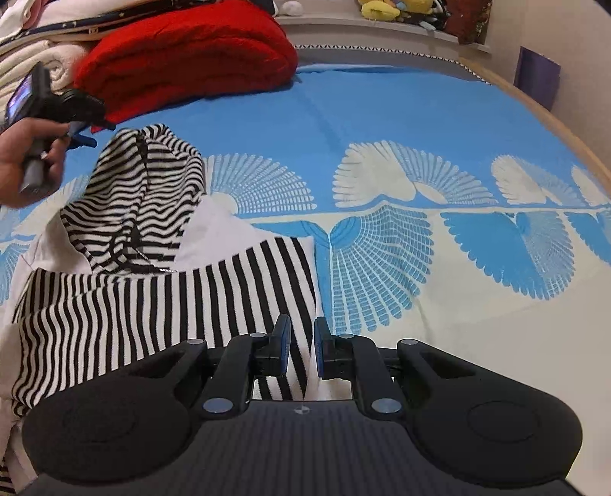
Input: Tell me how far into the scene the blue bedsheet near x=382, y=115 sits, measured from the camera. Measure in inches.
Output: The blue bedsheet near x=382, y=115 sits about 20.7 inches away.
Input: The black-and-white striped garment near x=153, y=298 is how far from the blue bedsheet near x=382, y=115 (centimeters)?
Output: I get 53.2 centimeters.
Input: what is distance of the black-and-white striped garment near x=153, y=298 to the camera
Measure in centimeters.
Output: 26.5 centimeters from the camera.
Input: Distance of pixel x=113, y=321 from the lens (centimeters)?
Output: Roughly 25.3 centimeters.
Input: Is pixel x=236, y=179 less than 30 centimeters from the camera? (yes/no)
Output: No
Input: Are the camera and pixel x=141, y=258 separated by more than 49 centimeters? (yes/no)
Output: No
